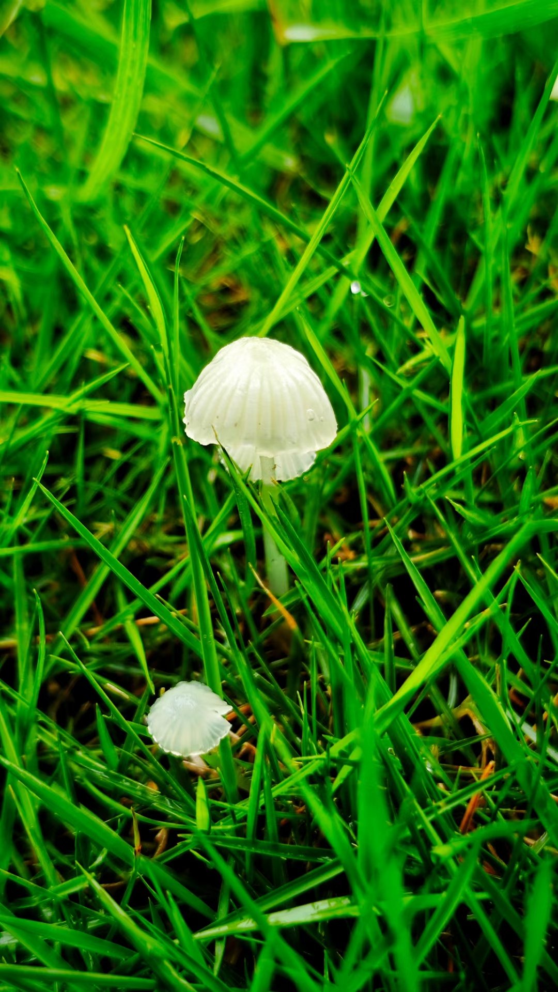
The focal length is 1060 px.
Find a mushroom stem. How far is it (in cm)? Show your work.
Location: (268, 541)
Endpoints: (262, 455), (278, 595)
Size in pixels = sqrt((278 - 262)**2 + (595 - 455)**2) = 141 px
True size ~ 2.1 cm
Distance from the camera = focal length * true size / size in pixels = 1060 * 2.1 / 141 = 15.8 cm
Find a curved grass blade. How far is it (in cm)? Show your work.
Location: (89, 296)
Endpoints: (16, 169), (157, 401)
Size in pixels = sqrt((157 - 16)**2 + (401 - 169)**2) = 271 px
True size ~ 4.1 cm
Distance from the camera = focal length * true size / size in pixels = 1060 * 4.1 / 271 = 16.0 cm
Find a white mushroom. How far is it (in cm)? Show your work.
Location: (261, 419)
Endpoints: (245, 337), (285, 591)
Size in pixels = sqrt((285 - 245)**2 + (591 - 337)**2) = 257 px
True size ~ 3.6 cm
Distance from the camera = focal length * true size / size in pixels = 1060 * 3.6 / 257 = 14.8 cm
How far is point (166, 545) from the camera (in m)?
0.174
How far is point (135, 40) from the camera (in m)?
0.167
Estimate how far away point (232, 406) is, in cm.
14.7
